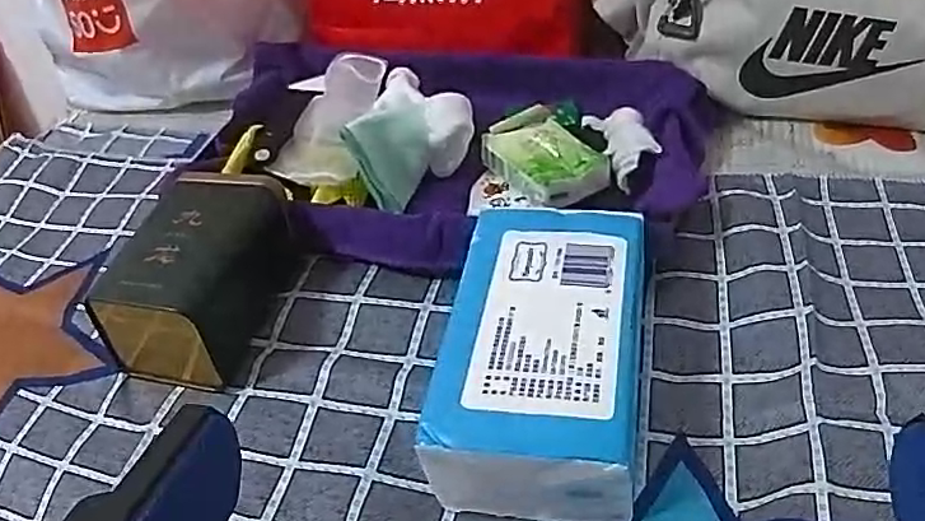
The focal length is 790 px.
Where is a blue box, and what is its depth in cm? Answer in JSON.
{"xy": [526, 424], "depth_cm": 30.9}
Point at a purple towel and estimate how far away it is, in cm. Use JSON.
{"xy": [426, 240], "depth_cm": 44.6}
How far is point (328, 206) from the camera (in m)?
0.46
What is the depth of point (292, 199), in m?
0.48
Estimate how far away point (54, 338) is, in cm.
41.8
